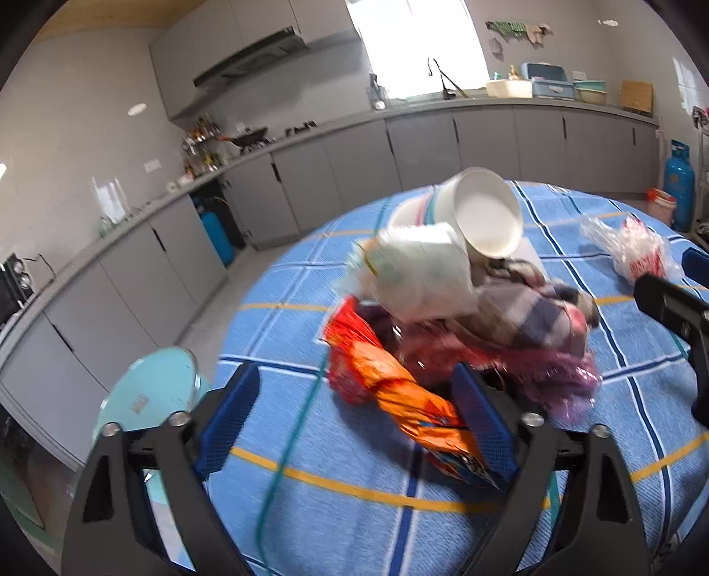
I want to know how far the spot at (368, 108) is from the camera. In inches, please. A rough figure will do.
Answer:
about 74 inches
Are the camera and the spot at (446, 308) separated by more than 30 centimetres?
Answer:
no
